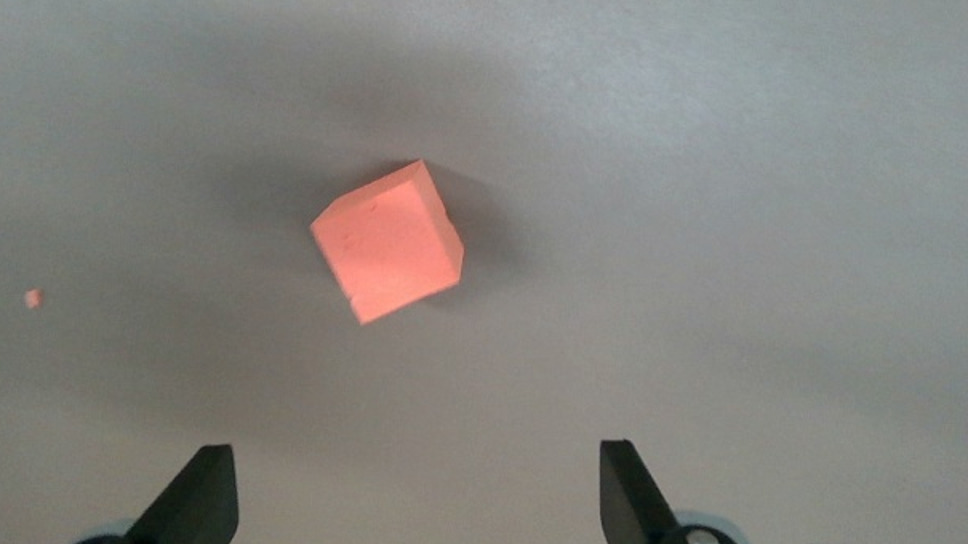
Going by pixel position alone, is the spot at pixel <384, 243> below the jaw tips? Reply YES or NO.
NO.
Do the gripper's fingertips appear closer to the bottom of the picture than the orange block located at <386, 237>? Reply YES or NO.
YES.
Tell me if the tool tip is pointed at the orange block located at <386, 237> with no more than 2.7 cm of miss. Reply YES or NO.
NO.
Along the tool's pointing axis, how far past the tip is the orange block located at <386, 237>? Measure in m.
Approximately 0.158 m.
